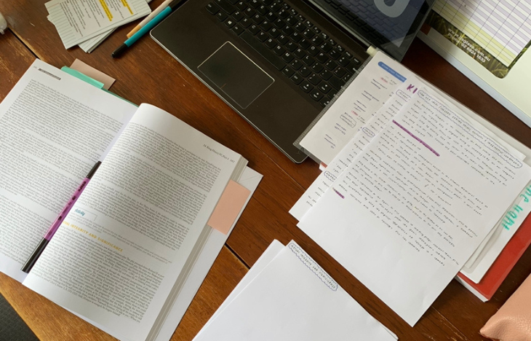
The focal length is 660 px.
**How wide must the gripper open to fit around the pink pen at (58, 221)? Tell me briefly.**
My estimate is 0.009 meters.

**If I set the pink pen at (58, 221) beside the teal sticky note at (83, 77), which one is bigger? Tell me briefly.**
Going with the pink pen.

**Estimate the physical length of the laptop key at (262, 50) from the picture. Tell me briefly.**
around 0.083 meters

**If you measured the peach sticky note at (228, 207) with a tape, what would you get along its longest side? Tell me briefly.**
It measures roughly 0.073 meters.

